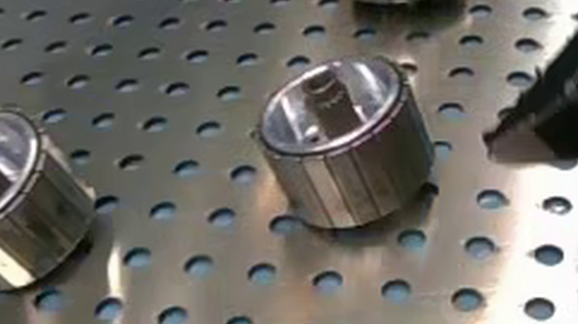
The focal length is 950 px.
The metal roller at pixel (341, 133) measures 34 mm across.
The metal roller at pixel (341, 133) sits 211 mm from the camera.
